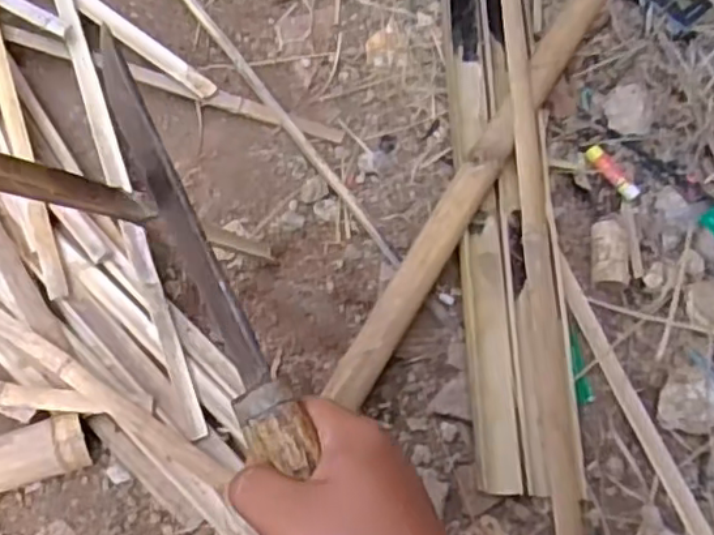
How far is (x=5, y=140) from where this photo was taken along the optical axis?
0.78 m

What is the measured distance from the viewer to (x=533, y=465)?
2.466ft

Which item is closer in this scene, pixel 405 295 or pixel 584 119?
pixel 405 295

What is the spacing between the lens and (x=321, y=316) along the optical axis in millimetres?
809

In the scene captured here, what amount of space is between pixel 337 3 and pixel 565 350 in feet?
1.74

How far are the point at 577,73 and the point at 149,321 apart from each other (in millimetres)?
602

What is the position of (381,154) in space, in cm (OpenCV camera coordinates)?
(2.8, -13.2, 91.2)

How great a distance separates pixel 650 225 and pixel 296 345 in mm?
426

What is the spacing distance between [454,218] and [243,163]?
0.26 meters

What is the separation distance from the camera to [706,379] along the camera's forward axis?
794 millimetres

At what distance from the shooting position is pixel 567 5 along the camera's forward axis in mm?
960

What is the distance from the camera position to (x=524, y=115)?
2.806 ft

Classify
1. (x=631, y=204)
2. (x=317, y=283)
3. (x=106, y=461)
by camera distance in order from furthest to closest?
(x=631, y=204) > (x=317, y=283) > (x=106, y=461)

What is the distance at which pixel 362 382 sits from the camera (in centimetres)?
71.3

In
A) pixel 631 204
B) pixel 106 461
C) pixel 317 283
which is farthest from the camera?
pixel 631 204

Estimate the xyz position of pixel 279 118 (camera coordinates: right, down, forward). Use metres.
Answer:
(-0.090, -0.174, 0.896)

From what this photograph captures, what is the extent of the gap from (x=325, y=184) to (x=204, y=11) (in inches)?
11.60

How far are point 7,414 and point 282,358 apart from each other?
0.841 feet

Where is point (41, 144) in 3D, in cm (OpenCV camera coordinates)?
(-33.4, -13.0, 79.9)

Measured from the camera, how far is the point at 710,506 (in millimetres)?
770

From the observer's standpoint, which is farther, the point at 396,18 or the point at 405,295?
the point at 396,18

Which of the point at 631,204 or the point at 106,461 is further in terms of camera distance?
the point at 631,204

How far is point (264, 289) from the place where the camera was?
32.09 inches
